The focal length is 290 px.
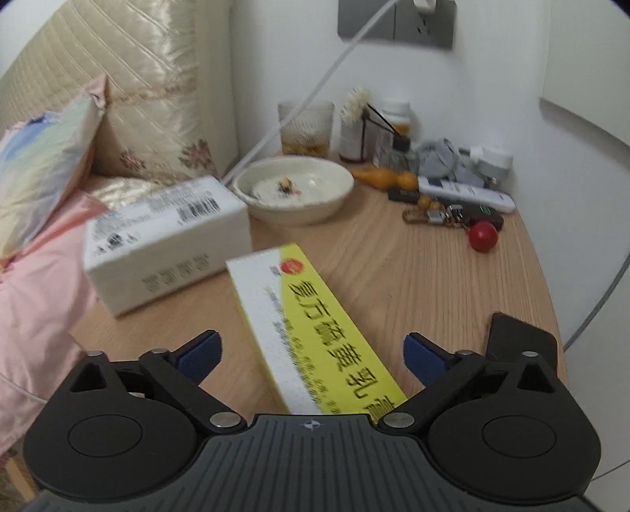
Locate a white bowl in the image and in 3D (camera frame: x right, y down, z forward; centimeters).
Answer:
(295, 189), at (-1.9, -8.8, 34.7)

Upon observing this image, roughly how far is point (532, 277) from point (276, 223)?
27.4 cm

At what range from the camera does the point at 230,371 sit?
17.3cm

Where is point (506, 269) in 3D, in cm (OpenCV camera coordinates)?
(19.7, 0.7, 25.1)

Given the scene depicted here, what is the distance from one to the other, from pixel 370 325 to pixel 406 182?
22.0 centimetres

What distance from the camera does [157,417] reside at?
0.054 meters

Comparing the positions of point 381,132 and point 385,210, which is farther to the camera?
point 381,132

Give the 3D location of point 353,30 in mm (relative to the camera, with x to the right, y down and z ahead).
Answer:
(63, -346, 335)

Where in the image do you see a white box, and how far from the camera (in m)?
[165, 240], 0.192 m

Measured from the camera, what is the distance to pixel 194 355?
9.8 cm

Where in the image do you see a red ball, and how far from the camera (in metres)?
(482, 236), 0.262 metres

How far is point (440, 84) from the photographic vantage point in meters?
0.347

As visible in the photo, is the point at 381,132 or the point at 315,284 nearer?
the point at 315,284

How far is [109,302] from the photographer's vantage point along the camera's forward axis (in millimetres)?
182

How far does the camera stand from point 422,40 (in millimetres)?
311

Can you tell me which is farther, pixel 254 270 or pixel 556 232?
pixel 556 232

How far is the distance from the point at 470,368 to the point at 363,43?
45.3 centimetres

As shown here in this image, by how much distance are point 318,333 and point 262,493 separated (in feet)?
0.371

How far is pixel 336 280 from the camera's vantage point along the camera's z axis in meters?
0.239

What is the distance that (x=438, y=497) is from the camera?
3.4 centimetres
